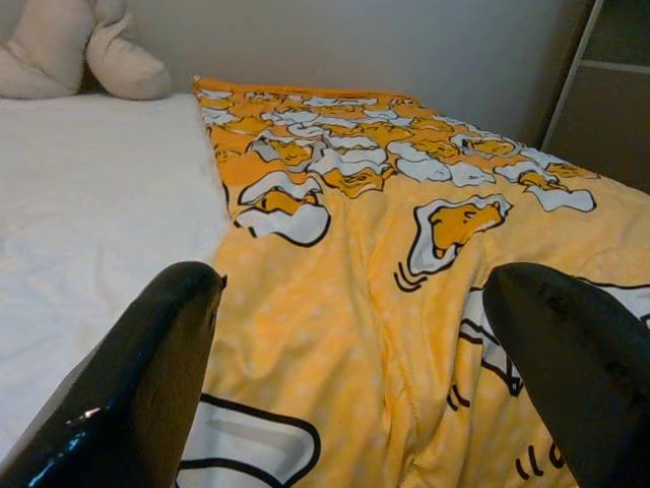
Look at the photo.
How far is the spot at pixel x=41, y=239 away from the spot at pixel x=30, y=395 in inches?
Approximately 9 inches.
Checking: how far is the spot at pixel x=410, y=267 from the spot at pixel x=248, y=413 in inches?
Approximately 9 inches.
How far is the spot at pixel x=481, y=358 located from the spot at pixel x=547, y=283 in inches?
Approximately 13 inches.
